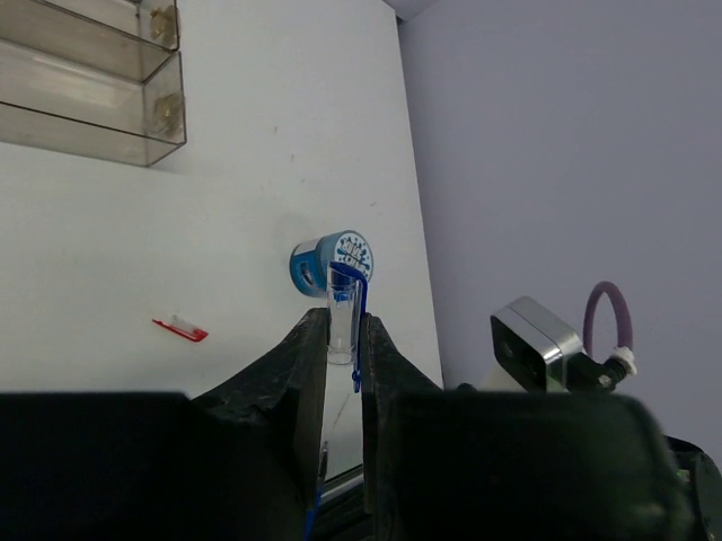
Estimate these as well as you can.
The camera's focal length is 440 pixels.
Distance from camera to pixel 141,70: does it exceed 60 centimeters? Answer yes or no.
no
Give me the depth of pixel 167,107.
I'd estimate 36.4 centimeters.
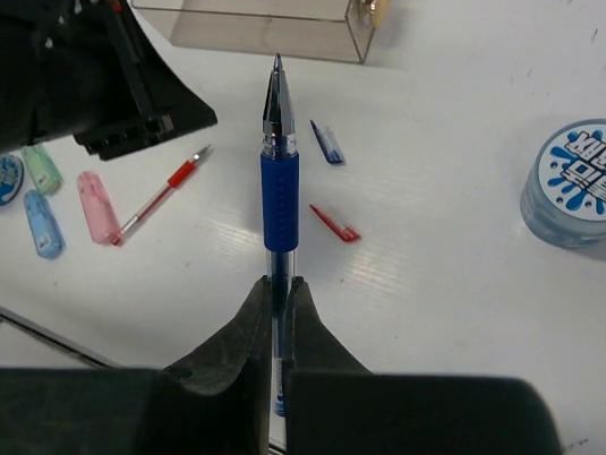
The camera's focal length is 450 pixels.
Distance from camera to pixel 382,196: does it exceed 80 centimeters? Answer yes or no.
no
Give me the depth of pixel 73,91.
I'd estimate 24.1 centimeters.
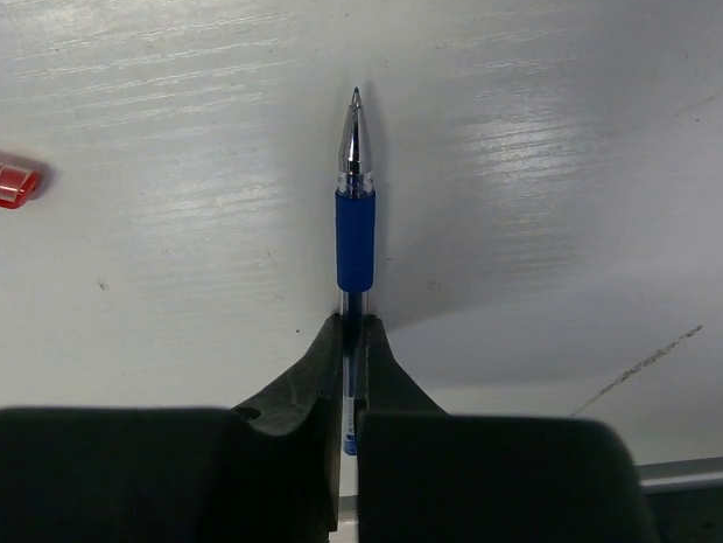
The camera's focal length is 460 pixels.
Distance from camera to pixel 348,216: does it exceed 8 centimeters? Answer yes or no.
yes
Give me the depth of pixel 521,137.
I'd estimate 11.3 centimeters.
